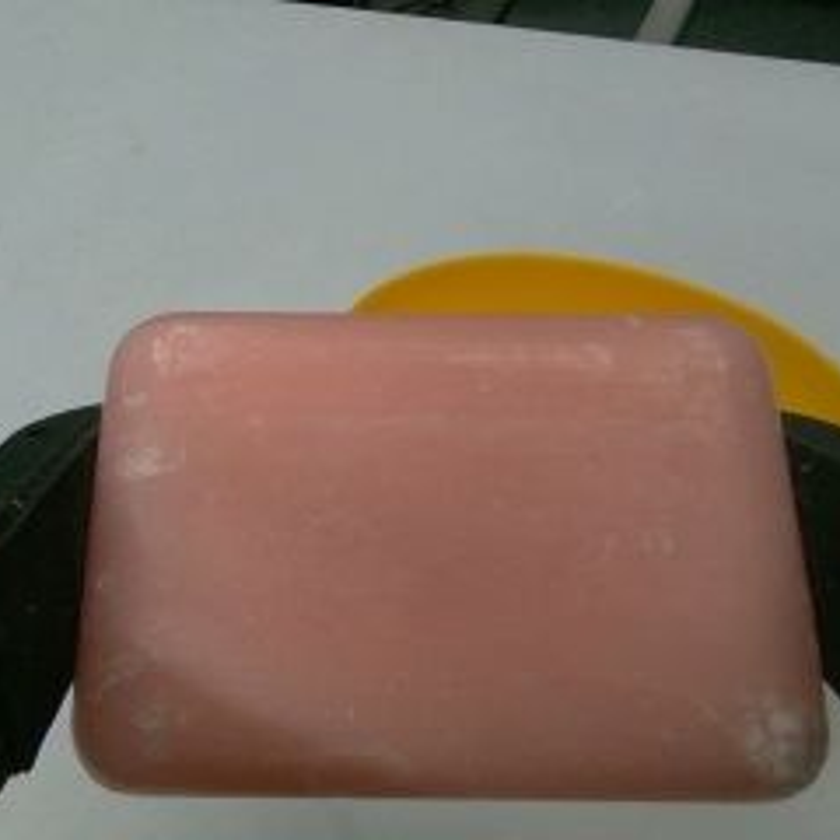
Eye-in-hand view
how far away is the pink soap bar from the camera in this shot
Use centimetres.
7.7 cm
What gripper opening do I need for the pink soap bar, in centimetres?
4.9 cm
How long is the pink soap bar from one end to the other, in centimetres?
7.4 cm
